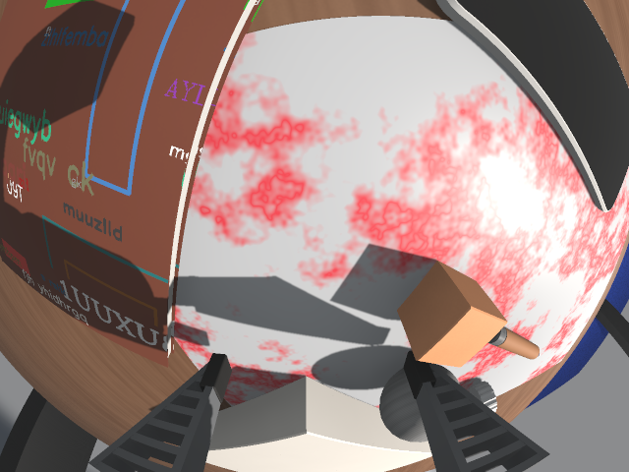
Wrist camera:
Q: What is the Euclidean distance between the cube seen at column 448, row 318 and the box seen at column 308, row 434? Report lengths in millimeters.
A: 79 mm
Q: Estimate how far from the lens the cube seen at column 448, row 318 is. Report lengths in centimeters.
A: 6.8 cm
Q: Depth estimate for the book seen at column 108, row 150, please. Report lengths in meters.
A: 0.054 m
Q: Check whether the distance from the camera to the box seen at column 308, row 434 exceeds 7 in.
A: no
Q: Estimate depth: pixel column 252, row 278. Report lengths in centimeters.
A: 8.6 cm
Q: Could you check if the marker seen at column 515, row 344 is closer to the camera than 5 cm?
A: no
